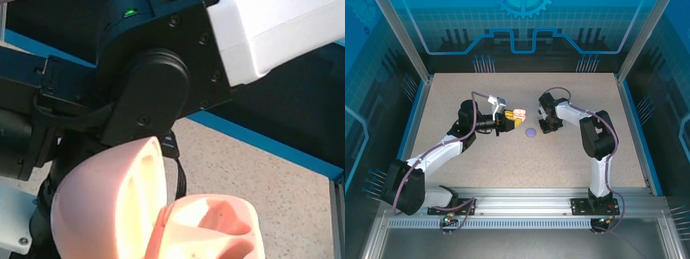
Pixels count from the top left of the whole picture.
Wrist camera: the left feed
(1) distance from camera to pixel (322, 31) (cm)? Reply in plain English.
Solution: The depth of pixel (322, 31) is 21.8 centimetres.
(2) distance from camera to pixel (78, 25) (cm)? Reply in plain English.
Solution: The depth of pixel (78, 25) is 78.2 centimetres.
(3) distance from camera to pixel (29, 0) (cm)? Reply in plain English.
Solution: The depth of pixel (29, 0) is 79.2 centimetres.
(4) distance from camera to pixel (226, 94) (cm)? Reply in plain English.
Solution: The depth of pixel (226, 94) is 22.1 centimetres.
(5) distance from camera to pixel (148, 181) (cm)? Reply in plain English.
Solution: The depth of pixel (148, 181) is 8.5 centimetres.
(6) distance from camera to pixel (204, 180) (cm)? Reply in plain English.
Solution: The depth of pixel (204, 180) is 57.8 centimetres.
